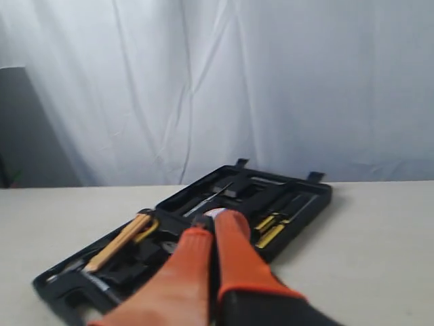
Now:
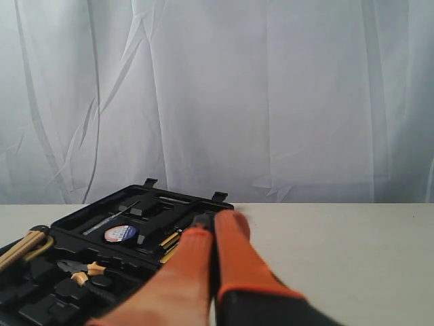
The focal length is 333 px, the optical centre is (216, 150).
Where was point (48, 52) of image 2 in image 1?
[141, 41]
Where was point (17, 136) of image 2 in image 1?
[121, 122]
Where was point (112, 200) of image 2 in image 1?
[207, 181]
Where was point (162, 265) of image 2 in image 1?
[259, 249]
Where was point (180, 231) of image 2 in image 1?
[275, 215]
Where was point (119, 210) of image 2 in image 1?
[214, 191]
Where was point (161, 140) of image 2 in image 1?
[251, 119]
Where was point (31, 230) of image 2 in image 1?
[139, 213]
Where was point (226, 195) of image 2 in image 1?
[322, 175]
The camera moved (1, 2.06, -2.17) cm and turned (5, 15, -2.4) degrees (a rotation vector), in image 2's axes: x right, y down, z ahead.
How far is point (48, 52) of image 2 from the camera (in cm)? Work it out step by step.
Same point in image 1: (141, 41)
Lens distortion: small
Corrected for the turn = (141, 41) rotated by (-5, -15, 2.4) degrees = (49, 58)
Shift in y = 58 - 52 = 6 px, too small to triangulate
Depth: about 74.2 cm
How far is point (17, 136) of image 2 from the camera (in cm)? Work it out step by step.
Same point in image 1: (121, 122)
Lens distortion: small
Corrected for the turn = (121, 122) rotated by (-5, -15, 2.4) degrees = (18, 143)
Shift in y = 143 - 136 = 7 px, too small to triangulate
Depth: about 82.9 cm
